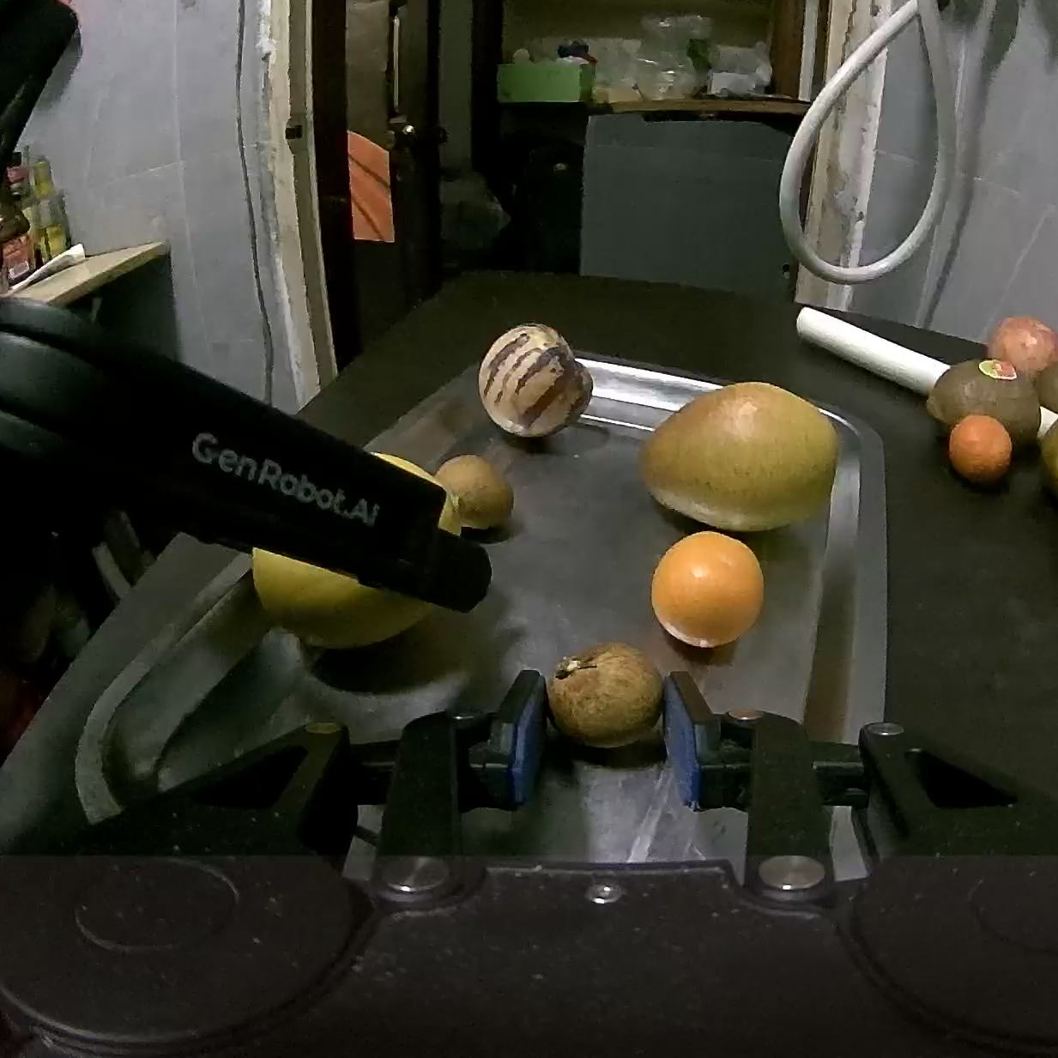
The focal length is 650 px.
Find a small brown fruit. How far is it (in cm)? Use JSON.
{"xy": [604, 694], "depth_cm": 13.7}
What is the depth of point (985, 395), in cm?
28.0
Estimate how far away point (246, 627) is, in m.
0.181
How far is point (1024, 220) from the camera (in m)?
0.417
